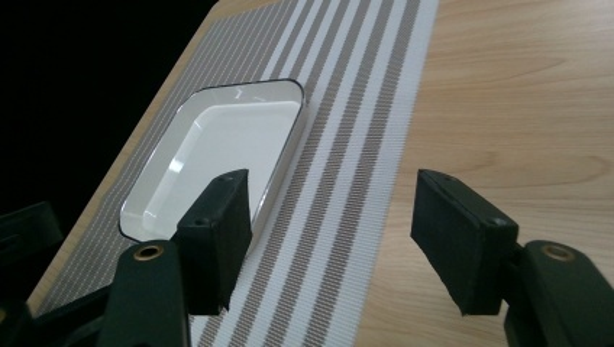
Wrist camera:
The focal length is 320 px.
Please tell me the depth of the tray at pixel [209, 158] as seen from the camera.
About 27.4 cm from the camera.
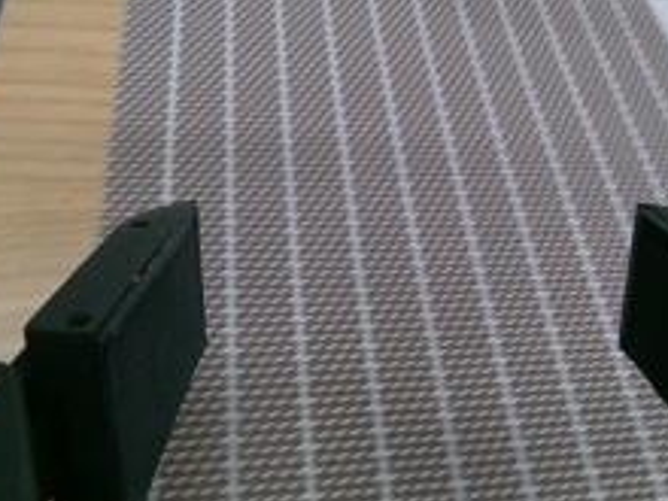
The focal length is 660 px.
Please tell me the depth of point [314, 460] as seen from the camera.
About 11.5 cm from the camera.
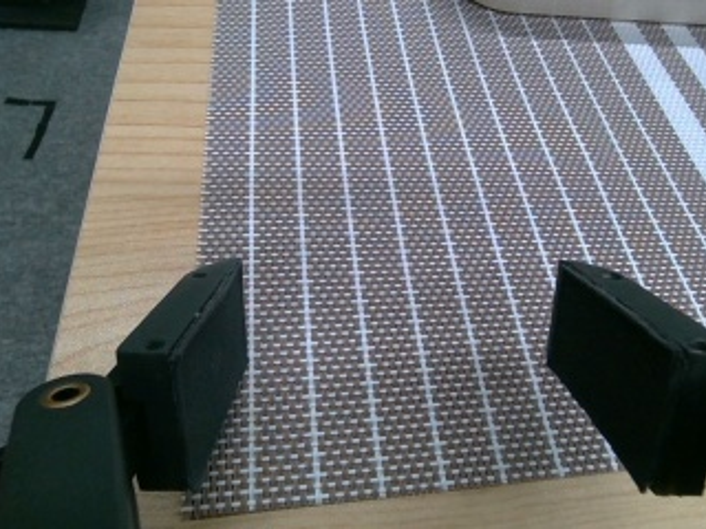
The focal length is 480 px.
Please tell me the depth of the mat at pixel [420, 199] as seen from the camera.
About 13.2 cm from the camera.
